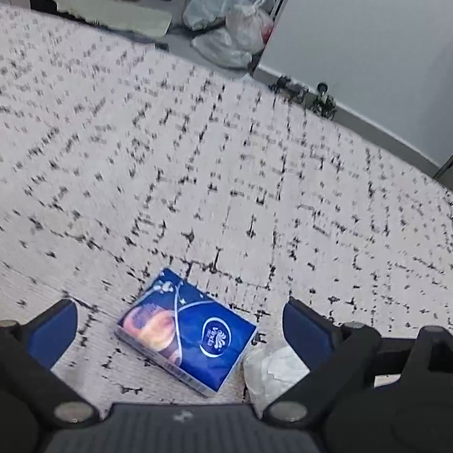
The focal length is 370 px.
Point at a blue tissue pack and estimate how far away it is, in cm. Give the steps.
Position in the image: (193, 336)
Endpoints: (137, 300), (235, 364)
Apparent size = sqrt((235 - 137)^2 + (364 - 300)^2) = 117 px
True size ≈ 7.2 cm
Distance from the camera = focal length * true size / apparent size = 370 * 7.2 / 117 = 22.8 cm
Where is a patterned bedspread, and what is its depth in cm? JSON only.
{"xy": [116, 160], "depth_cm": 31.1}
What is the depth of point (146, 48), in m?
0.443
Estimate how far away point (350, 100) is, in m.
1.319
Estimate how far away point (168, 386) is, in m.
0.208
